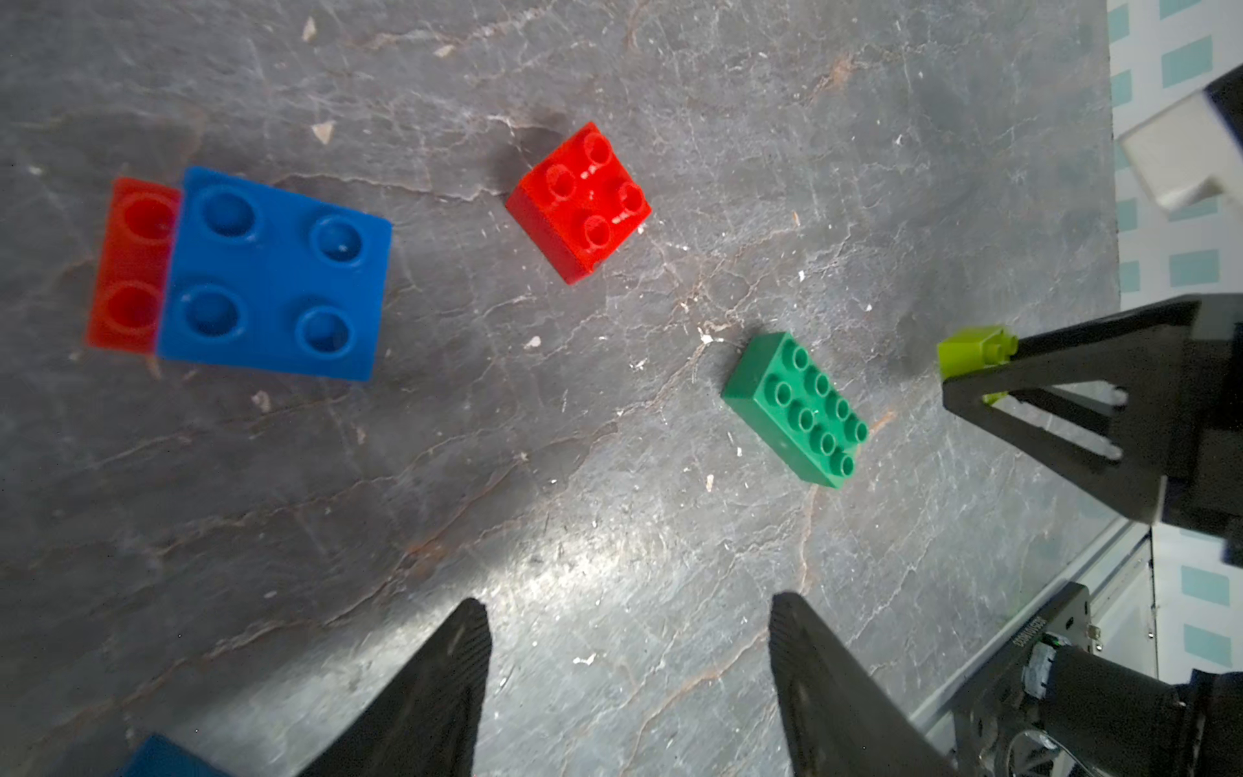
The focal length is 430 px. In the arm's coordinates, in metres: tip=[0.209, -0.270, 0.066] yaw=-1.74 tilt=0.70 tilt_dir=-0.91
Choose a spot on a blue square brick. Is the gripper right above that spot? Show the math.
Blue square brick: pixel (278, 268)
Spot straight below the gripper: (543, 546)
Error right in the image: about -0.064 m
Error up in the image: about 0.069 m
Image right, in the arm's axes = (cos(yaw), sin(yaw)) = (cos(-1.74), sin(-1.74)) = (-0.168, -0.986)
Image up, in the arm's axes = (-sin(yaw), cos(yaw)) = (0.986, -0.168)
Move = error right * image right + error up * image up = -0.064 * (-0.168, -0.986) + 0.069 * (0.986, -0.168) = (0.079, 0.052) m
New position = tip + move = (0.209, -0.270) + (0.079, 0.052) = (0.288, -0.218) m
Length of the move = sqrt(0.079^2 + 0.052^2) = 0.095 m
Lined up (within 0.02 m)? 0.095 >= 0.02, so no
